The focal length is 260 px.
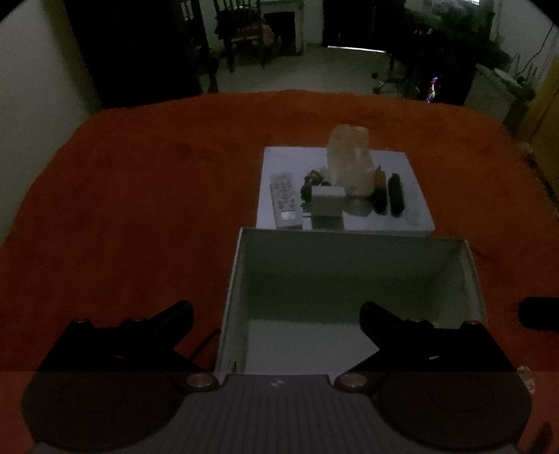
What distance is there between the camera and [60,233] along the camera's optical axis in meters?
0.510

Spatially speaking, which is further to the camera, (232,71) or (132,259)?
(232,71)

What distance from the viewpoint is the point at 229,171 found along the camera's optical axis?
0.581 metres

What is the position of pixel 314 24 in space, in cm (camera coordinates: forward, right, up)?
(221.4, 42.1, 254.5)

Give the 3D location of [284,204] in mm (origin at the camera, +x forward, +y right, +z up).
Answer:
(491, 9, 69)

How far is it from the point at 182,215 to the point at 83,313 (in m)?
0.312

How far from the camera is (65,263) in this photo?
18.32 inches

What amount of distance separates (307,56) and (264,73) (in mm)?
646

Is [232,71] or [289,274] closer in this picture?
[289,274]

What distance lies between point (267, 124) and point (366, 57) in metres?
2.582

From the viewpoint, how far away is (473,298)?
0.956 feet

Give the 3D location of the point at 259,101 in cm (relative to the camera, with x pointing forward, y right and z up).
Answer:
(75.7, -6.6, 45.6)

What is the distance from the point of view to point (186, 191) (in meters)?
0.556

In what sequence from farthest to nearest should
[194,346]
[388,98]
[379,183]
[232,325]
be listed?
[388,98]
[379,183]
[194,346]
[232,325]

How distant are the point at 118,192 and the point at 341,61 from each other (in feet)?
8.534

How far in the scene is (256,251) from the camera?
0.406m

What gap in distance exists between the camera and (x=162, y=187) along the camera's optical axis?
1.857 feet

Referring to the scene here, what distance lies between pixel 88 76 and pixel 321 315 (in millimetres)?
1940

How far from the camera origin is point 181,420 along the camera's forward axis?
0.139 feet

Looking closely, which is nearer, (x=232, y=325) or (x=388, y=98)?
(x=232, y=325)

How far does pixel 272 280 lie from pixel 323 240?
12.5 cm

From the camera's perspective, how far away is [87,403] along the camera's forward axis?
39 mm

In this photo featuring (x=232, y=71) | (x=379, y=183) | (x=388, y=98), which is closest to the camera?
(x=379, y=183)
